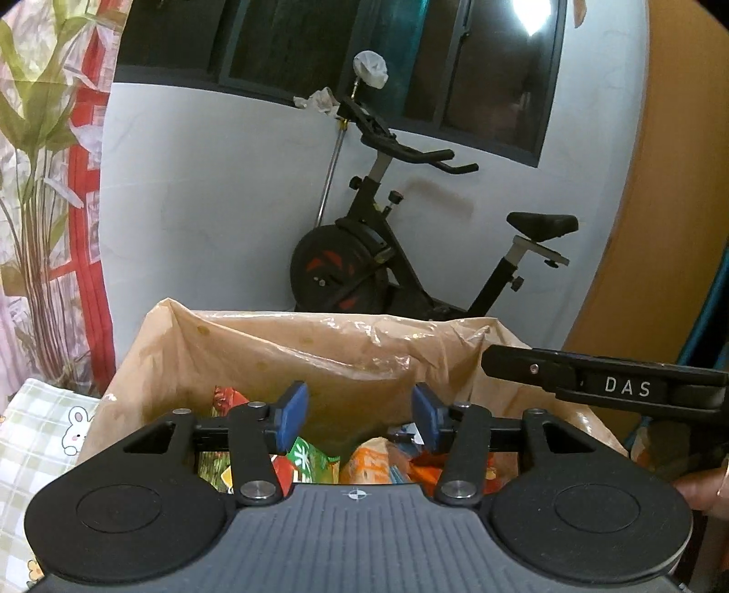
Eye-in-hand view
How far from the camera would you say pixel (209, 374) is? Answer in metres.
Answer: 0.239 m
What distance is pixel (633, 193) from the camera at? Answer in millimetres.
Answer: 515 mm
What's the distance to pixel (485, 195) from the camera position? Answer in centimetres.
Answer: 121.8 cm
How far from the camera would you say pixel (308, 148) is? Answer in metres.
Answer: 1.358 m
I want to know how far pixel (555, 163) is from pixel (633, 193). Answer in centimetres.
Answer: 61.6 cm
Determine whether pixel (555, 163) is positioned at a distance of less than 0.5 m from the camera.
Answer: no
